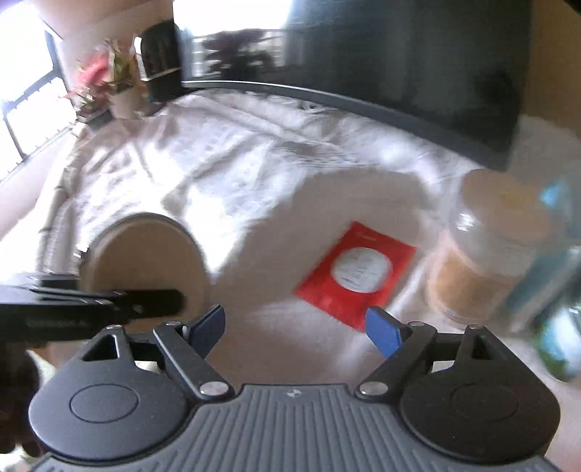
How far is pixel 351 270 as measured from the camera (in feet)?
0.754

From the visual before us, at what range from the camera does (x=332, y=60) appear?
0.252m

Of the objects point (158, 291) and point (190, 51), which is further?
point (190, 51)

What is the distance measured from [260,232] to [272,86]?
0.257m

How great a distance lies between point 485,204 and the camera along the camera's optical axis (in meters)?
0.130

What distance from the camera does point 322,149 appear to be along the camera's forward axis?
0.988 ft

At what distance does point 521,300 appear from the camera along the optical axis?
144 millimetres

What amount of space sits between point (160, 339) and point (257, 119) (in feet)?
1.214

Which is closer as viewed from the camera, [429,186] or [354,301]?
[354,301]

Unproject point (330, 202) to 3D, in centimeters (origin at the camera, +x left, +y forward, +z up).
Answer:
(-3.4, 25.5, 4.0)

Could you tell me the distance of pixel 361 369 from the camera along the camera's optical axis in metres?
0.172

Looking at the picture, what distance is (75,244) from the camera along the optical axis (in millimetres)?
325

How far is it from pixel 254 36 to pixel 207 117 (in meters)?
0.165

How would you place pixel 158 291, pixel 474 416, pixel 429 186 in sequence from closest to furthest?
pixel 474 416
pixel 158 291
pixel 429 186

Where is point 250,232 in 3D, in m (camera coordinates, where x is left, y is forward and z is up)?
(0.038, 0.235, 0.010)

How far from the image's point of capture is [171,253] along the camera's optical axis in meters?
0.172

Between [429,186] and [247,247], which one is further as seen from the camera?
[429,186]

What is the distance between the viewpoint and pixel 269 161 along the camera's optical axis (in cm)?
28.2

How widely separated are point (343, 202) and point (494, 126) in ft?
0.523

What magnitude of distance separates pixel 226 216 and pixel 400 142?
0.223m

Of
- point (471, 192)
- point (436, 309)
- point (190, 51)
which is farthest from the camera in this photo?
point (190, 51)

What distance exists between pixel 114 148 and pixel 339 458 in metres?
0.696

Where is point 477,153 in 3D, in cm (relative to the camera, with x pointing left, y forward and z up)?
(-15.3, 17.9, 7.6)
